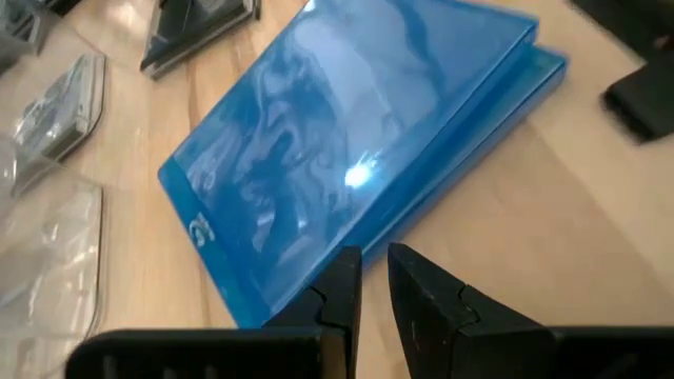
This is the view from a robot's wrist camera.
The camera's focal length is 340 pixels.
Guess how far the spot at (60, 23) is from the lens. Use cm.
55.5 cm
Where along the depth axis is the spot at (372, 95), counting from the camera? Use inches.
5.6 in
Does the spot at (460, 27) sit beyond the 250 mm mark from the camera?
no
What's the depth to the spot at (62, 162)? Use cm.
34.1 cm
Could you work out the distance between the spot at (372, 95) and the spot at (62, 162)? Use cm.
35.5 cm
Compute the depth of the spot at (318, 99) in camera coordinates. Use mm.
155 mm
